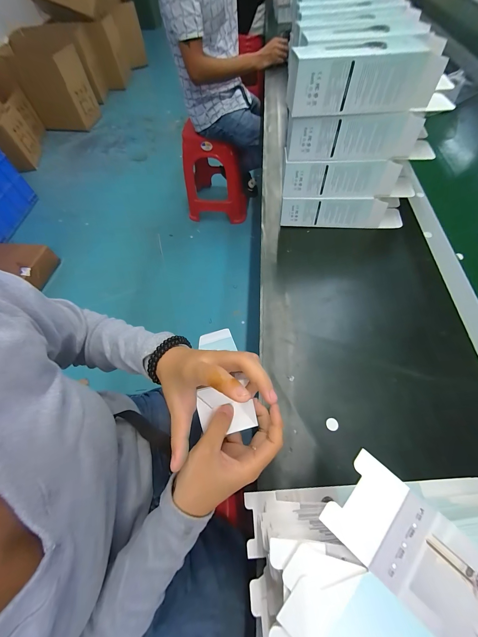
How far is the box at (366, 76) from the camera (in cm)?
32.2
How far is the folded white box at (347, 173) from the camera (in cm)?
42.0
